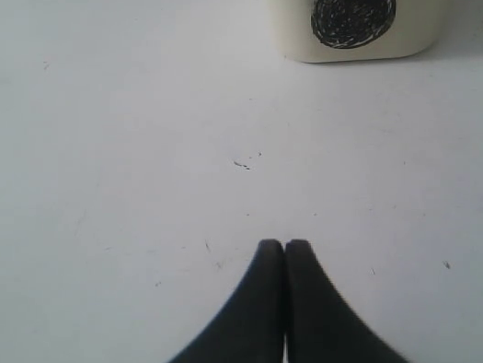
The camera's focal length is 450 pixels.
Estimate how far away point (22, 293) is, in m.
0.240
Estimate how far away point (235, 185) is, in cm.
28.6
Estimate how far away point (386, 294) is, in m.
0.226
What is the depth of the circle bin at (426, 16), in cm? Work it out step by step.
Real span ~ 13.4 cm
Opposite edges: (268, 7), (446, 7)
Apparent span = 446 - 268 = 178 px
Depth = focal length * real span / apparent span = 450 * 13.4 / 178 = 33.9 cm
